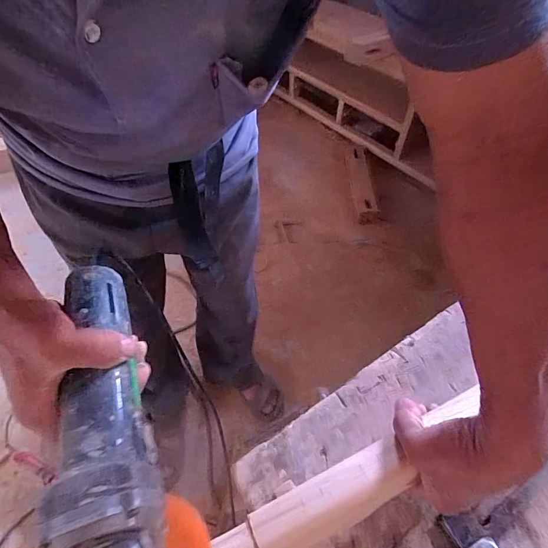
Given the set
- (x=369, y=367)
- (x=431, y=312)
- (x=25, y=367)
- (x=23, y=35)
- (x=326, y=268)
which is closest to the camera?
(x=23, y=35)

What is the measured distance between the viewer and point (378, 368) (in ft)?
1.493

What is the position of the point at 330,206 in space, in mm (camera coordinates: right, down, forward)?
(279, -334, 1755)

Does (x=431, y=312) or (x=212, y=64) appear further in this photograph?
(x=431, y=312)

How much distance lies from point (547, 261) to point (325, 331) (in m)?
1.119

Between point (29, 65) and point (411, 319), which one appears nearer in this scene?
point (29, 65)

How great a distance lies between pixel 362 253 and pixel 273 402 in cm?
77.7

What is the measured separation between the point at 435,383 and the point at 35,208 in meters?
0.614

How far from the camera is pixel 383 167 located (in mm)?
1813

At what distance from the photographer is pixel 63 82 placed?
0.217 metres

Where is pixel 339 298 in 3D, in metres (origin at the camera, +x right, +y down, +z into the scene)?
(0.262, 0.097, 1.411)

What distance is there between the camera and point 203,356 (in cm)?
110.4

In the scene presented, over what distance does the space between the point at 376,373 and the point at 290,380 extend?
0.767 metres

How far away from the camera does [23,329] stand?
25.3 centimetres

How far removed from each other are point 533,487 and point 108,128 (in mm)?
520

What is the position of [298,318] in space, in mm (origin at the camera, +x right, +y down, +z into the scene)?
(91, 166, 1325)

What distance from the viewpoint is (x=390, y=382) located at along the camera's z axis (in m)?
0.444

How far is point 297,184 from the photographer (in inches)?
73.30

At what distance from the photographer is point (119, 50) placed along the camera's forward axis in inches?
8.01

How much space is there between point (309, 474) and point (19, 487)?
0.986m

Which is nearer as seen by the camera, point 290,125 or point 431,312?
point 431,312

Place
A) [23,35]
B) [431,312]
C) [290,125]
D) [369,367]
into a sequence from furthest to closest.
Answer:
[290,125]
[431,312]
[369,367]
[23,35]

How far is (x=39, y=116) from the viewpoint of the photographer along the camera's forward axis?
24.9cm
